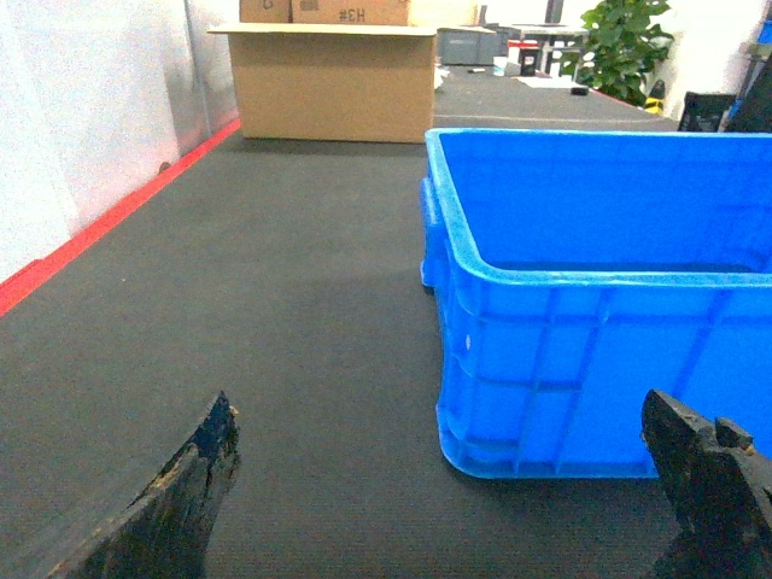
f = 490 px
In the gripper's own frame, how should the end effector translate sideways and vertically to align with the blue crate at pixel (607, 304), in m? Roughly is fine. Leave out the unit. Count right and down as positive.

0.10, 0.06

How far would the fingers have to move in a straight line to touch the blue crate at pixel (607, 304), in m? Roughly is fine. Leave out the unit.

0.19

